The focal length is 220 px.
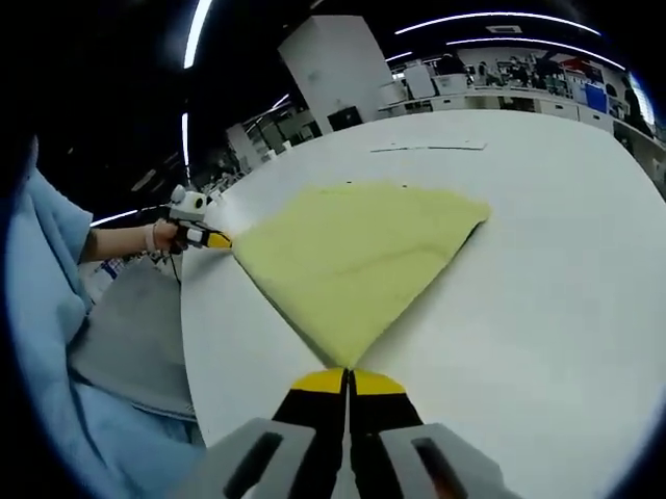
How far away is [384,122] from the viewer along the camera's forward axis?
913 mm

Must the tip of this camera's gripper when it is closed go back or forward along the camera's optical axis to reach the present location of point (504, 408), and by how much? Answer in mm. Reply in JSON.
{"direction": "back", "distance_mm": 53}

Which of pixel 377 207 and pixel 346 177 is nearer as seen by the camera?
pixel 377 207

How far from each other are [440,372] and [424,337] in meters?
0.028

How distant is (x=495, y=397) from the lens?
8.2 centimetres

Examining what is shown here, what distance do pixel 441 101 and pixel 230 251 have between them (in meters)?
2.307

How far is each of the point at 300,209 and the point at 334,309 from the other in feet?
0.815

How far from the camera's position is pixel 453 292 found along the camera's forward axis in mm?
146

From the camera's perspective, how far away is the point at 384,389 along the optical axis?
0.277ft

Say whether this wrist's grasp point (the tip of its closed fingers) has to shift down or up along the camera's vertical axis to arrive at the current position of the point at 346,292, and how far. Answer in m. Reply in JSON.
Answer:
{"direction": "up", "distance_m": 0.033}

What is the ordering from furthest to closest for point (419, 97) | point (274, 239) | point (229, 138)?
1. point (229, 138)
2. point (419, 97)
3. point (274, 239)

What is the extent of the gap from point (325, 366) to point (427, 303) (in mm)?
86

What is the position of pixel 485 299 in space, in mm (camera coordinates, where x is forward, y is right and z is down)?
(129, 98, 25)

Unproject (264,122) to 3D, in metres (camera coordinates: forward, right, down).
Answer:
(4.453, -2.031, -3.647)

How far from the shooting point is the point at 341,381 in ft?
0.313

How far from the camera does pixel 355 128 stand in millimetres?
1081

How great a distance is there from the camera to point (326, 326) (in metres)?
0.156

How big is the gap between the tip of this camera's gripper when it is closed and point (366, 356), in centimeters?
1.1

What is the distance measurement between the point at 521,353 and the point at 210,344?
0.958 ft

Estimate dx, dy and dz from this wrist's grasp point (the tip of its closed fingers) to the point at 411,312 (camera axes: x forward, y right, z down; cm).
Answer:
(2.0, 3.6, -2.2)

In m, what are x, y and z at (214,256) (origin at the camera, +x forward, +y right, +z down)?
(0.422, -0.285, -0.019)

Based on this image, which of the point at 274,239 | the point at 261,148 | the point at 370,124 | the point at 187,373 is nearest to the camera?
the point at 187,373

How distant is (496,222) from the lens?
0.567 ft

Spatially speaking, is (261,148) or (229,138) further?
(261,148)

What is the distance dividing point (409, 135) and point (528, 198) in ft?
1.508

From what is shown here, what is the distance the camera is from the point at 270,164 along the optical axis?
1.330 metres

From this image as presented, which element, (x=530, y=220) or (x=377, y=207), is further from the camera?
(x=377, y=207)
